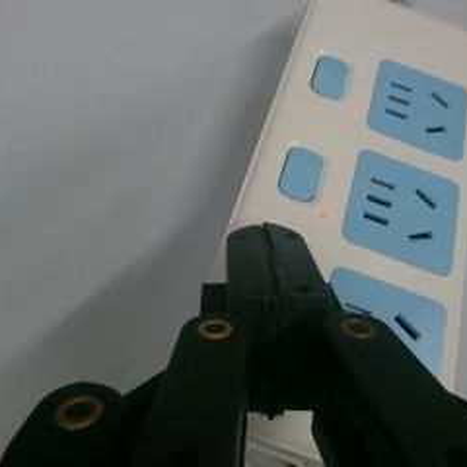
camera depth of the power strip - 0.13 meters
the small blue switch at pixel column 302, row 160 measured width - 0.01 meters
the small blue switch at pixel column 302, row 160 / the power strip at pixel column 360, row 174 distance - 0.02 meters
